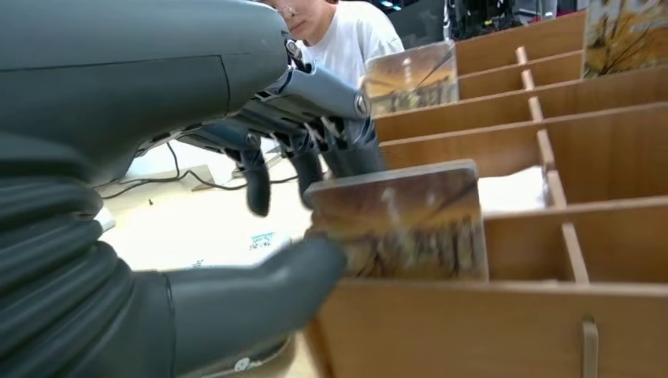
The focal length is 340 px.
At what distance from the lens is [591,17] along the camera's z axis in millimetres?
149

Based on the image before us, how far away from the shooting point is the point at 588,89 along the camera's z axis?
169 millimetres

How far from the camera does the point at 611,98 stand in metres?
0.17
